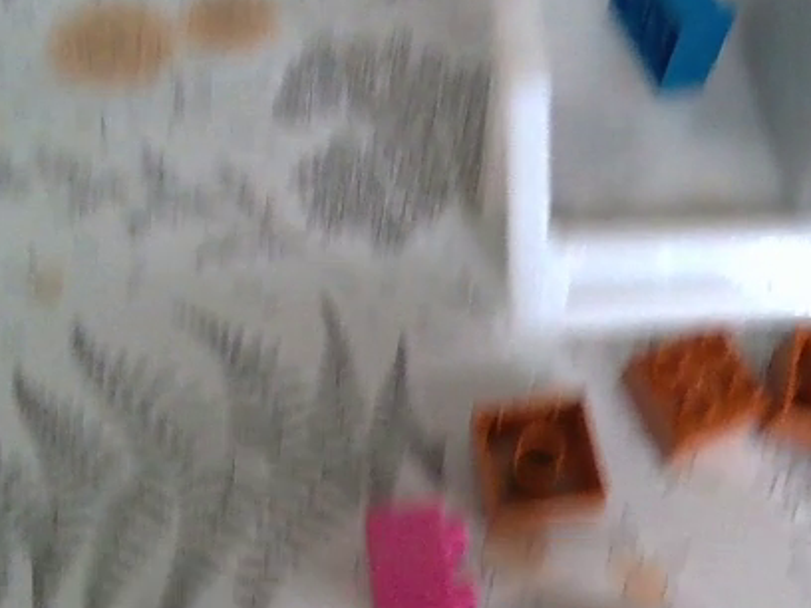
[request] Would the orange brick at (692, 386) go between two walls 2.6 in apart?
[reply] Yes.
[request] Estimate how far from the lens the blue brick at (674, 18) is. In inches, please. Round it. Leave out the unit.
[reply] 10
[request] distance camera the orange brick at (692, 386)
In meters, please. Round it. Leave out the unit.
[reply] 0.22
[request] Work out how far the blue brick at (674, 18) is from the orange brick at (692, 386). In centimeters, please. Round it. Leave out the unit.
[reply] 13
